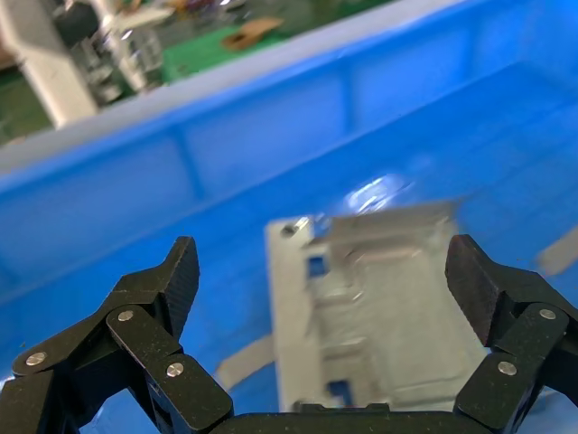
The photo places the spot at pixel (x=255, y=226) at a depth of 27.9 cm.
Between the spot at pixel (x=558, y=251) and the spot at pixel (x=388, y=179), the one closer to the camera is the spot at pixel (x=558, y=251).
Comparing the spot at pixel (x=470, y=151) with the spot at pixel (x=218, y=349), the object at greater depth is the spot at pixel (x=470, y=151).
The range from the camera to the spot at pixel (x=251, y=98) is 26.3 cm.
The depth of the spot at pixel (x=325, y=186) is 29.8 cm.
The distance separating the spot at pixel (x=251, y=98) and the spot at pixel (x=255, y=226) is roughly 8.7 cm.
